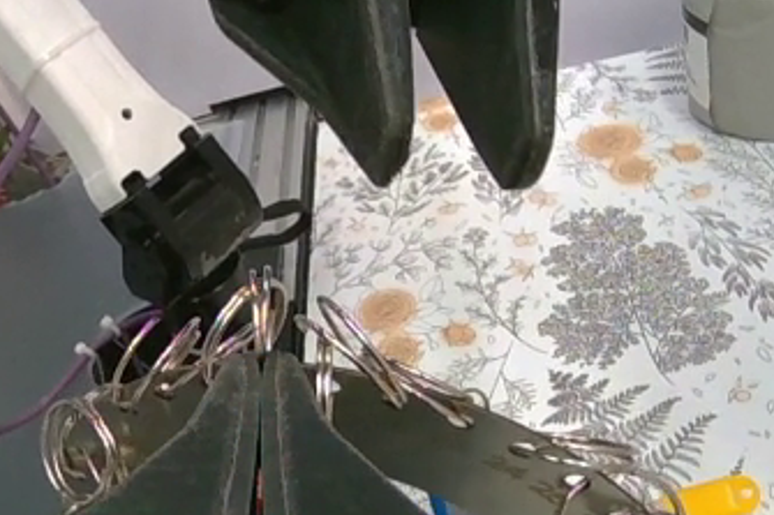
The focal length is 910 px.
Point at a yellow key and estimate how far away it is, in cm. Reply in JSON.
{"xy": [724, 499], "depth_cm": 41.6}
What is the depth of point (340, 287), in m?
0.631
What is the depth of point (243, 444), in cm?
10.1
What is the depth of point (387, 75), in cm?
15.6
